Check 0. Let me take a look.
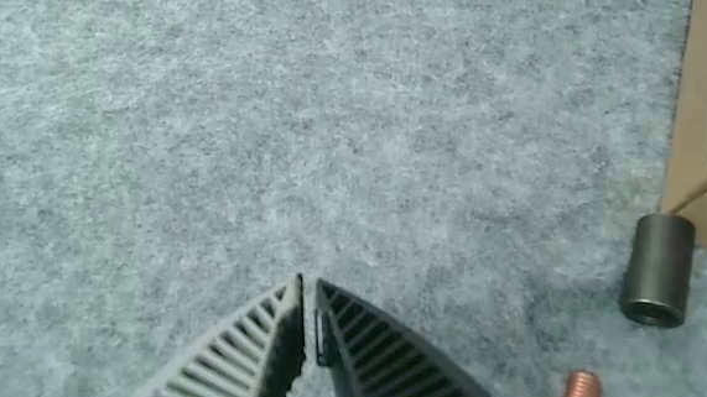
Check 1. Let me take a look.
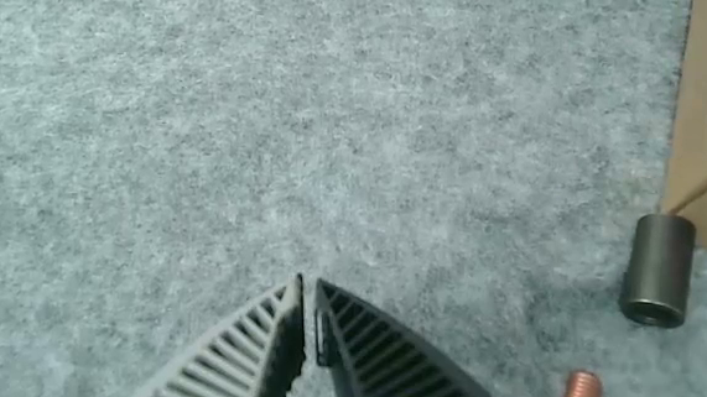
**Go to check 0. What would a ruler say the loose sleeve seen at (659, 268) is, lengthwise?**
0.036 m

